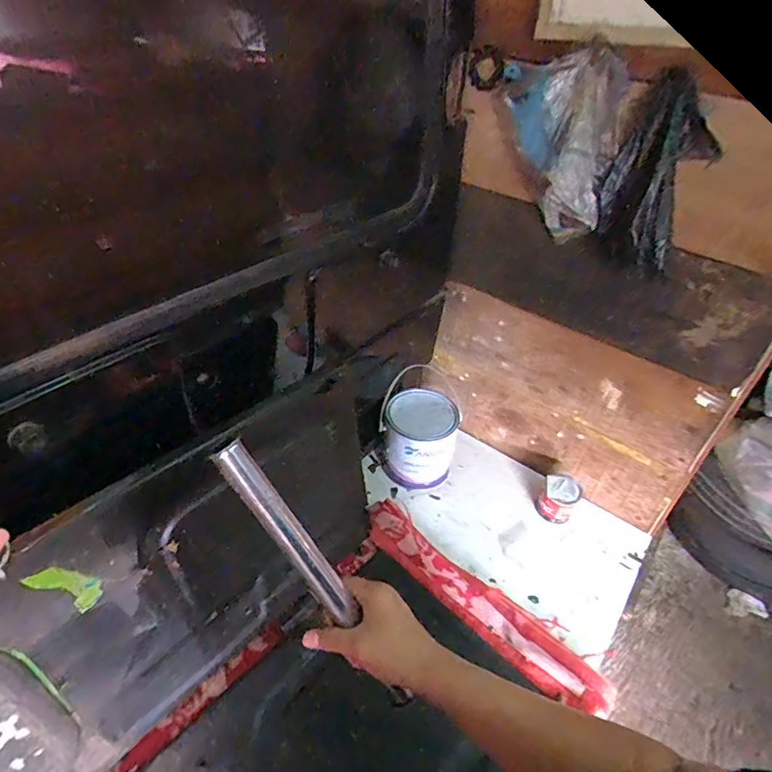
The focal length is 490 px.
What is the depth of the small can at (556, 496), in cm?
97.6
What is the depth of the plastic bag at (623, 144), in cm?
69.9
